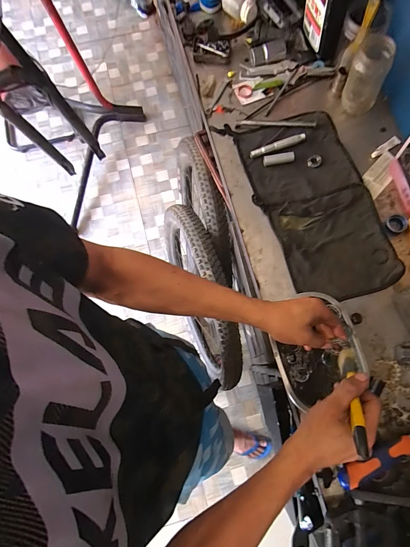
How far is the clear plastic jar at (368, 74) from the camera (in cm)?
60.3
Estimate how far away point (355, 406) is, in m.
0.36
